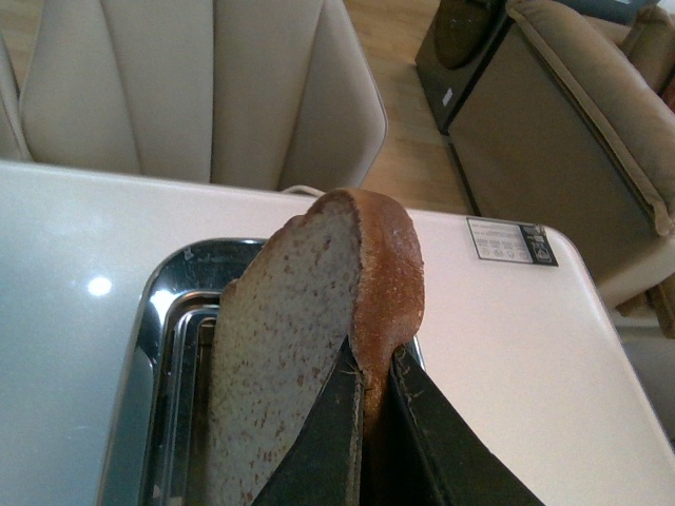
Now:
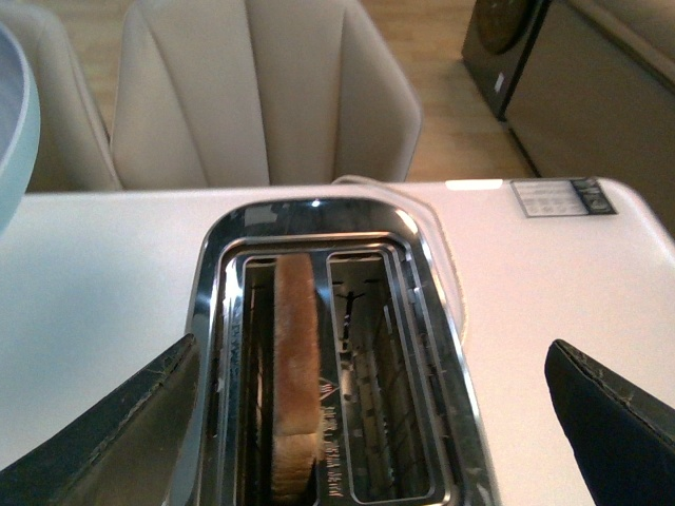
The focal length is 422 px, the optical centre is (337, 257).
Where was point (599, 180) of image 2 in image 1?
[545, 229]
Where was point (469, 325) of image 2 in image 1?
hidden
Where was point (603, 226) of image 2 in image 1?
[545, 277]
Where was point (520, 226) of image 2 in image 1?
[472, 267]
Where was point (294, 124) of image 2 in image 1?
[248, 114]
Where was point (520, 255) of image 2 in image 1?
[469, 299]
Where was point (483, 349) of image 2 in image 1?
hidden
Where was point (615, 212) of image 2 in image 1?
[556, 264]
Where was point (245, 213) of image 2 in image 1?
[203, 254]
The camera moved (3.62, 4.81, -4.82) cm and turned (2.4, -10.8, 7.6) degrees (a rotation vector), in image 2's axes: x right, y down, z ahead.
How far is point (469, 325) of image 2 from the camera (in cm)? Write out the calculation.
Match in image 1: hidden, so can't triangulate
Depth by eye ≈ 46.8 cm
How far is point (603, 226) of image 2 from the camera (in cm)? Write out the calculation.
Match in image 1: (545, 277)
Lens distortion: small
Without the rotation = (545, 277) rotated by (-2.4, 10.8, -7.6) degrees = (658, 261)
Disparity in x = 658 - 603 = 55 px
Pixels from centre = 658 - 337 = 321 px
Depth = (focal length · move right - pixels from centre · move ahead) / disparity = (422 · 3.62 - 321 · (-4.82)) / 55 = (1527.64 - (-1547.22)) / 55 = 3074.86 / 55 = 55.9 cm
